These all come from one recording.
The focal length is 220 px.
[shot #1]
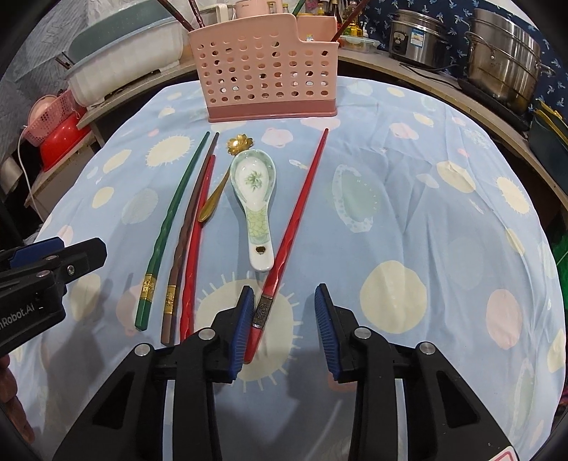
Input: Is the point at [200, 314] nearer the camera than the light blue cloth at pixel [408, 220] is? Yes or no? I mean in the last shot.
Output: Yes
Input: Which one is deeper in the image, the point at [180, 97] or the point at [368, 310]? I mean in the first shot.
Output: The point at [180, 97]
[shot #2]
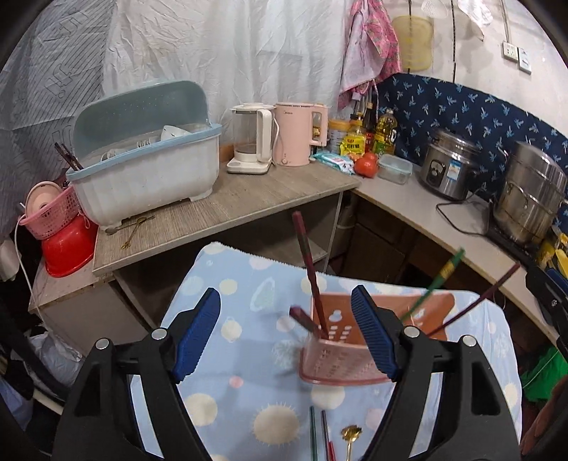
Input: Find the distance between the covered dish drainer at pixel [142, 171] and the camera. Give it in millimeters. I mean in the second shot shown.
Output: 393mm
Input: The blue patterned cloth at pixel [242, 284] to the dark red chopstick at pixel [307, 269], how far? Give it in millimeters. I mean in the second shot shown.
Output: 216mm
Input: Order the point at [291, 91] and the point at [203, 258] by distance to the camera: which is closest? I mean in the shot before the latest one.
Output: The point at [203, 258]
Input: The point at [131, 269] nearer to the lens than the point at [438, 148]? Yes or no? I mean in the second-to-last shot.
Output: Yes
